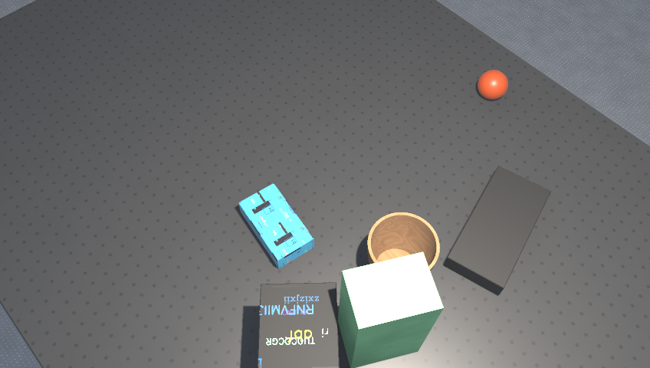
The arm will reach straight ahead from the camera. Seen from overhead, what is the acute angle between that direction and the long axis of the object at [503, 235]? 32°
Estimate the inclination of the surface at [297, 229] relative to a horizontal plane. 0°
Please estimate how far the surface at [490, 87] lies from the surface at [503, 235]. 230 millimeters
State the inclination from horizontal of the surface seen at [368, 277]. 0°
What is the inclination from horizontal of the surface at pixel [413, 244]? 78°
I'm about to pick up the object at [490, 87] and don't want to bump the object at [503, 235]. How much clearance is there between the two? 122 millimeters
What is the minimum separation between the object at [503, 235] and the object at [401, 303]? 74 millimeters
